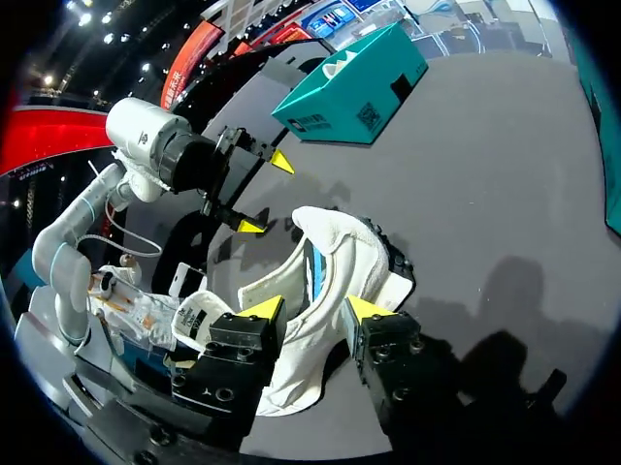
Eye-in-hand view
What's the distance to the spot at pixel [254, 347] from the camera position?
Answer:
7.1 centimeters.
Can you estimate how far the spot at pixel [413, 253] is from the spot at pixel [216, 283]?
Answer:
59.4 centimeters.
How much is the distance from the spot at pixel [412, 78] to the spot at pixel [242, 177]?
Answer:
234.8 centimeters.
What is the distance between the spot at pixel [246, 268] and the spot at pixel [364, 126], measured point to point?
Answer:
40.7 centimeters.
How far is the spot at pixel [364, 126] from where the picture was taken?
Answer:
33.3 centimeters.
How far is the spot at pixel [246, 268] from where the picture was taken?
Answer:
47.4 centimeters.
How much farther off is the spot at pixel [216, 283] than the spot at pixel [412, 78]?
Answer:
25.6 centimeters.
